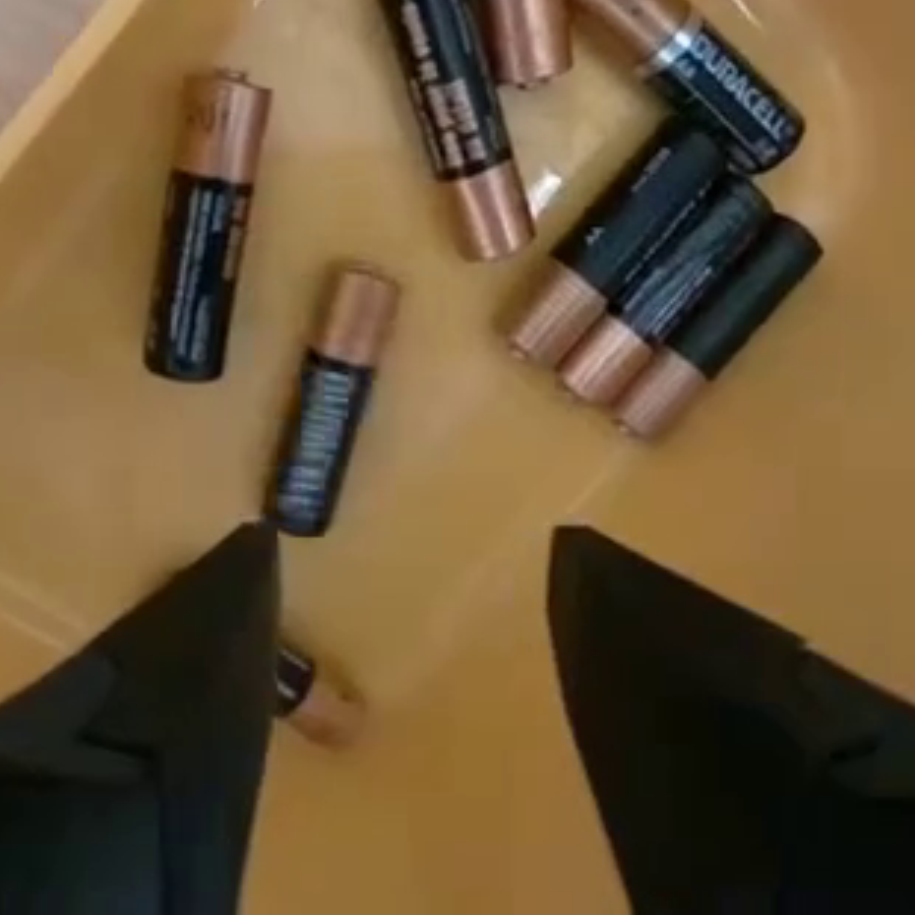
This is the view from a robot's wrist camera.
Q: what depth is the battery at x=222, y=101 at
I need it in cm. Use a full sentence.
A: The estimated depth of the battery at x=222, y=101 from the camera is 14 cm.
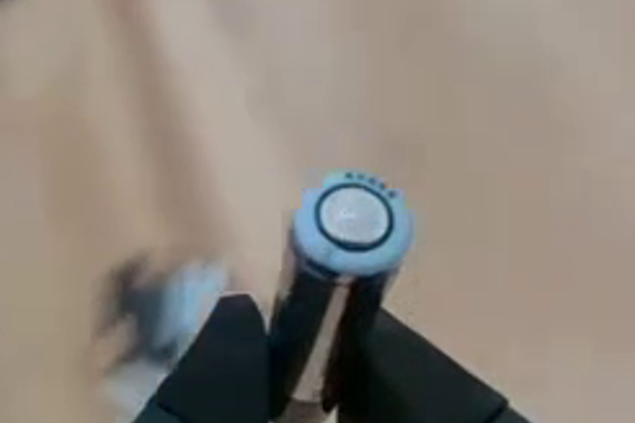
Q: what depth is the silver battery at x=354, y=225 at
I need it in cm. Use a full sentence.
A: The estimated depth of the silver battery at x=354, y=225 from the camera is 8 cm.
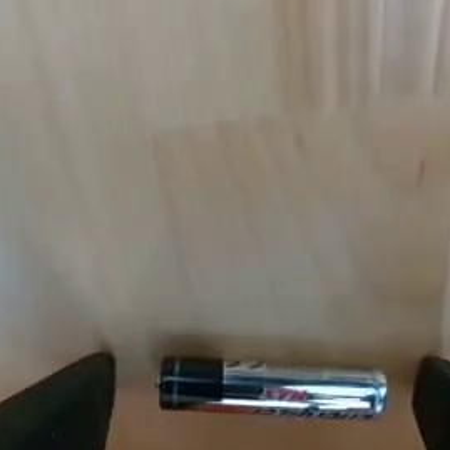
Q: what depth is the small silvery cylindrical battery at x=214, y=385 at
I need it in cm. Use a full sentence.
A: The estimated depth of the small silvery cylindrical battery at x=214, y=385 from the camera is 10 cm.
